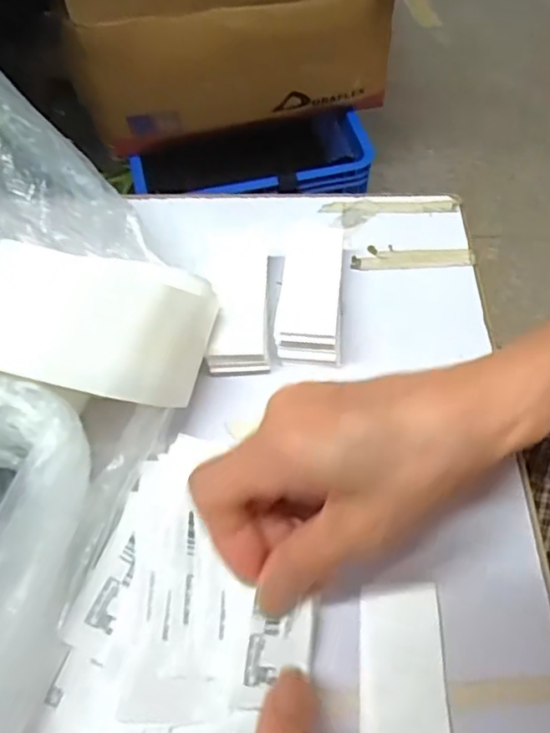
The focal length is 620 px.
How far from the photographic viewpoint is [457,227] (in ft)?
1.245

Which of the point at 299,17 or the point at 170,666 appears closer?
the point at 170,666

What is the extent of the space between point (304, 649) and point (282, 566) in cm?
4.8

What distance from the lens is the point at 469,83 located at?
1.642 m

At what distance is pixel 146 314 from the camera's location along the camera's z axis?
27.5 centimetres

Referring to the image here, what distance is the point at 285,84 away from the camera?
992 millimetres

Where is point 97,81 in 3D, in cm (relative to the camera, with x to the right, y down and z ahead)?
(-26.8, -43.4, 93.7)

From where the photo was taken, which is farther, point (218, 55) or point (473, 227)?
point (473, 227)

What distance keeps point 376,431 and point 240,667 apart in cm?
11.4

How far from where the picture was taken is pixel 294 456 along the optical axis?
22.3 cm

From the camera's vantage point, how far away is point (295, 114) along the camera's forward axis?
3.475 ft

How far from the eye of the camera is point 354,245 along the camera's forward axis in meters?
0.378

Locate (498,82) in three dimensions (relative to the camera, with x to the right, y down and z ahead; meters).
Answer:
(0.646, -0.822, 1.656)

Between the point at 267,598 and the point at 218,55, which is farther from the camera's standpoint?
the point at 218,55

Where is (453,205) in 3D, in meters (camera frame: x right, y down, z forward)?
(0.117, -0.106, 0.390)

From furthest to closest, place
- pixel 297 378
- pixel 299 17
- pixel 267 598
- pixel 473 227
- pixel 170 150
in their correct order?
1. pixel 473 227
2. pixel 170 150
3. pixel 299 17
4. pixel 297 378
5. pixel 267 598

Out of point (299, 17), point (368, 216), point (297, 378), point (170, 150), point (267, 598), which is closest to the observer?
point (267, 598)

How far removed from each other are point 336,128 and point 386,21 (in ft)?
0.717

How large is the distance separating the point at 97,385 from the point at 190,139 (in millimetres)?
882

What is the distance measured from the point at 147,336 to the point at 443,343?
0.167 meters

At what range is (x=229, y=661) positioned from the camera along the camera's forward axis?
26.5 centimetres

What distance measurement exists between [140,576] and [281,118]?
94.8 cm

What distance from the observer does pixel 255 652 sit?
10.28 inches
